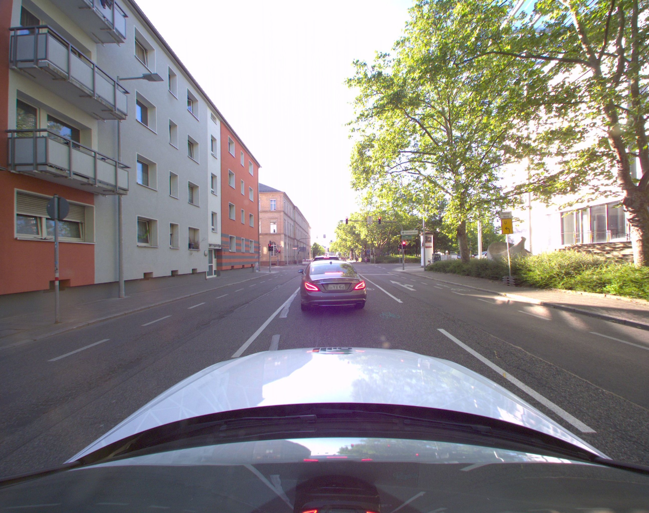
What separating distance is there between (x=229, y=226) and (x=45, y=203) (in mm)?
12755

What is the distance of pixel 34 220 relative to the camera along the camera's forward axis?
7.40m

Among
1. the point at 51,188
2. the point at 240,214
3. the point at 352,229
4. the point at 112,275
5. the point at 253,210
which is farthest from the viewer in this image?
the point at 352,229

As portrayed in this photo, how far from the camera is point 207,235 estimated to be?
16610 millimetres

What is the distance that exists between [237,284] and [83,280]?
7475 millimetres

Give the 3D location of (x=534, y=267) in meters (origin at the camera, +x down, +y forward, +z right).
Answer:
(0.55, 10.59, 8.96)

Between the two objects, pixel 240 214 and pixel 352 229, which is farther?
pixel 352 229

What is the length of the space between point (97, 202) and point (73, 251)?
193 cm

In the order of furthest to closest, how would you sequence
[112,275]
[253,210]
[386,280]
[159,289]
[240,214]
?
[253,210], [240,214], [386,280], [159,289], [112,275]

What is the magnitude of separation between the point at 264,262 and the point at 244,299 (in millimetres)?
36712

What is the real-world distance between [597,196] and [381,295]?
26.0 feet

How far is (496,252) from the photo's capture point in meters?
14.6

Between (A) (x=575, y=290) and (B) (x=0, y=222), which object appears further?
(A) (x=575, y=290)

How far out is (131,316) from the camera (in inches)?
281

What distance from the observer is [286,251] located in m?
47.6

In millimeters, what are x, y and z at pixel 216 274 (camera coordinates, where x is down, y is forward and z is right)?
(1454, 18689, -8691)

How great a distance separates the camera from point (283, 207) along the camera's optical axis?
149 ft

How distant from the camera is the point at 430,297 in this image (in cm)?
908

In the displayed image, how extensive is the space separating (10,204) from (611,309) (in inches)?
636

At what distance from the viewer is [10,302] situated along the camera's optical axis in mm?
6579

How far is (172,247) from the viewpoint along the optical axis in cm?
1342

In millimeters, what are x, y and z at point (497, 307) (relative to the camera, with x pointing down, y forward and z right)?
(1531, 7204, 4983)

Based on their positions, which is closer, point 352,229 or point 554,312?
point 554,312
